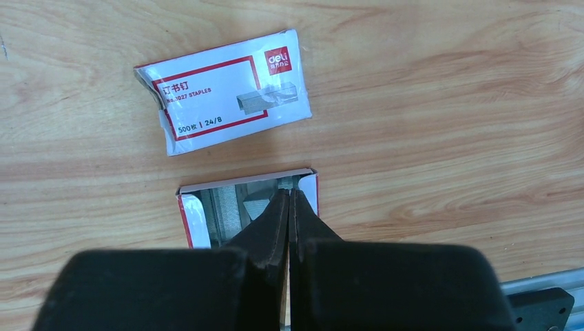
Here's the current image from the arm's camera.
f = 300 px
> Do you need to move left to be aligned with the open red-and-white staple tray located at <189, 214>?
yep
